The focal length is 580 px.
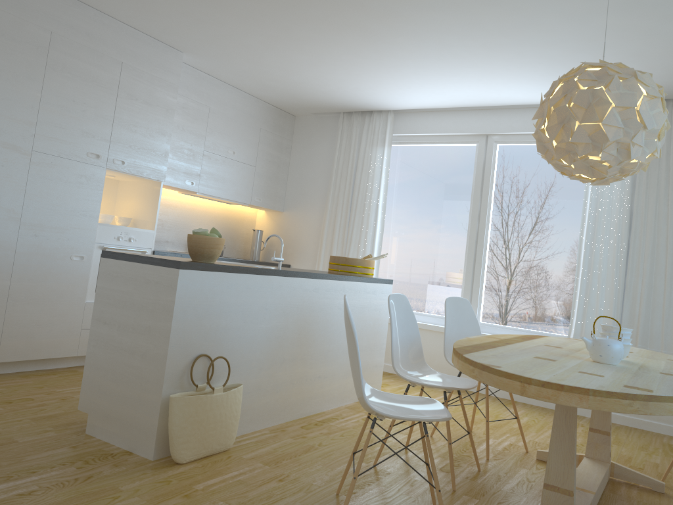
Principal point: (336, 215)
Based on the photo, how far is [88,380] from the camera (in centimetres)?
306

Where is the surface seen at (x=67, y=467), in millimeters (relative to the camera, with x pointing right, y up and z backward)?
(-1186, -1107, -2563)

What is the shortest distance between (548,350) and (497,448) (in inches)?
42.5

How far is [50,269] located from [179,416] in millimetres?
2040

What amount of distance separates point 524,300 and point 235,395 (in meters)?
3.27

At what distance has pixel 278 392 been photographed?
11.8 ft

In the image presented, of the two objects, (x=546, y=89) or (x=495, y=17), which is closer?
(x=495, y=17)

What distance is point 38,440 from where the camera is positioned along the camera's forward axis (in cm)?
285

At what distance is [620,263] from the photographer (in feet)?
15.8

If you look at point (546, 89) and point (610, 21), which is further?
point (546, 89)

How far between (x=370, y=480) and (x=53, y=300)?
2694 mm

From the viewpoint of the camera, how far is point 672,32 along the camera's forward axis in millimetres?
3627

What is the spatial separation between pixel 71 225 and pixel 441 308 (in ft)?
11.3

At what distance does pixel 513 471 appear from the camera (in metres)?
3.24

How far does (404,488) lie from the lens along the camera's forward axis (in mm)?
2794

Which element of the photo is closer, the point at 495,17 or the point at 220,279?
the point at 220,279

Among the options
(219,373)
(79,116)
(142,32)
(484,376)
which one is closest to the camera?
(484,376)

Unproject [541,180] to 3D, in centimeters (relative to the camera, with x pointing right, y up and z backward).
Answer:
(192, 33, -544)

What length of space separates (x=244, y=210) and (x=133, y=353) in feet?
13.1

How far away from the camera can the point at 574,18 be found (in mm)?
3601

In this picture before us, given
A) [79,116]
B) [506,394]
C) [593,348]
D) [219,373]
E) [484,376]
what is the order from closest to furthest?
[484,376] < [593,348] < [219,373] < [79,116] < [506,394]

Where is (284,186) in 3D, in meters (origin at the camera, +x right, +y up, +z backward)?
(-0.61, 0.34, -6.83)

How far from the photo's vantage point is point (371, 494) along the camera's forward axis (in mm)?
2664
